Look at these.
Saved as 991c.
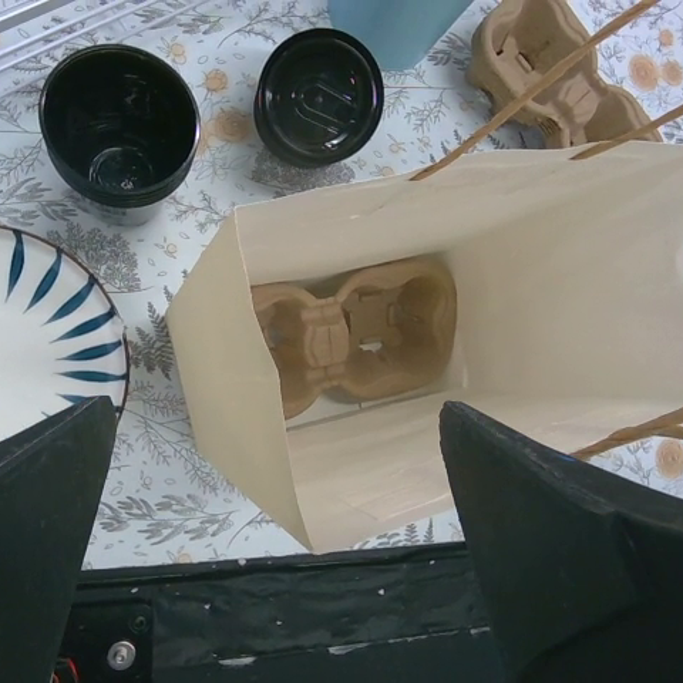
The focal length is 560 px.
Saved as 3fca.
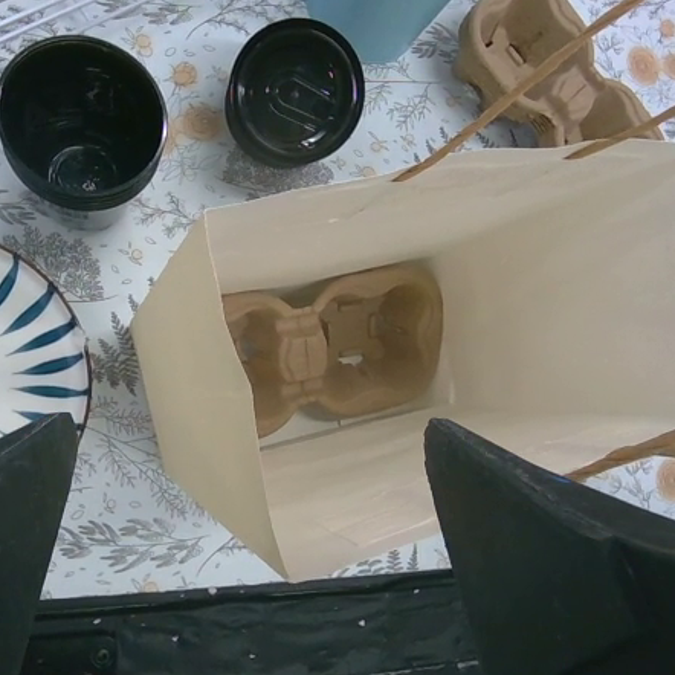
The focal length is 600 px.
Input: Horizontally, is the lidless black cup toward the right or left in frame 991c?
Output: Left
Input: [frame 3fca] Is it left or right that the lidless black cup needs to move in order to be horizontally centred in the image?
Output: Right
